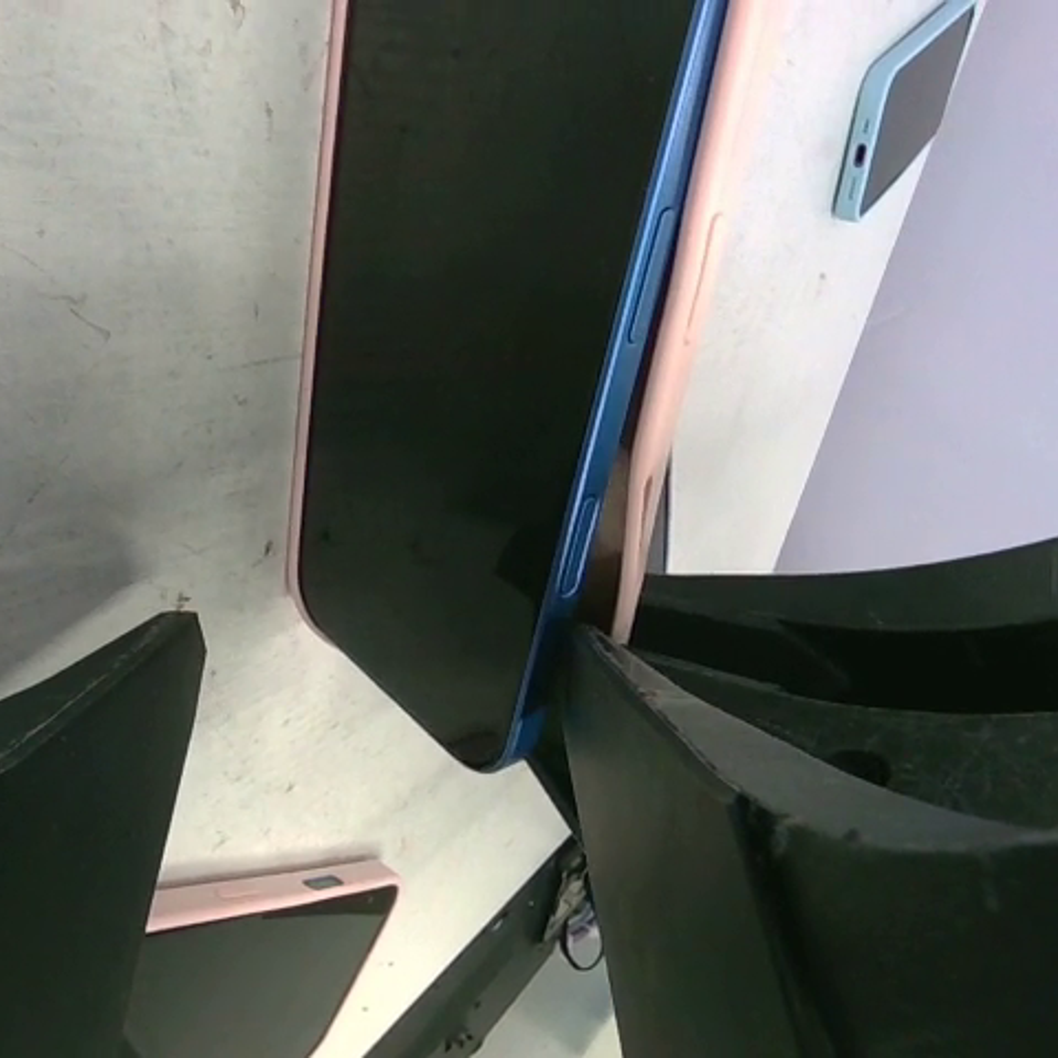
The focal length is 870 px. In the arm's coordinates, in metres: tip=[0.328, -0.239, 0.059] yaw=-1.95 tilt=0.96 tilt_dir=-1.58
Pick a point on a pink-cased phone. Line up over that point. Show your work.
Pink-cased phone: at (234, 970)
Where the gripper would land: (205, 550)
Offset right in the picture ≈ -0.016 m (as if seen from straight overhead; perspective puts the point's pixel right of the landing spot)
Offset up in the picture ≈ -0.121 m
Picture right, in the arm's axes = (cos(yaw), sin(yaw)) = (cos(-1.95), sin(-1.95)) = (-0.370, -0.929)
Picture up, in the arm's axes = (-sin(yaw), cos(yaw)) = (0.929, -0.370)
Move = offset right × picture right + offset up × picture up = -0.016 × (-0.370, -0.929) + (-0.121) × (0.929, -0.370) = (-0.106, 0.060) m
New position = tip + move = (0.328, -0.239) + (-0.106, 0.060) = (0.222, -0.179) m
Length of the move = √((-0.106)² + 0.060²) = 0.122 m
Lined up before moving (within 0.02 m)? 0.122 ≥ 0.02, so no
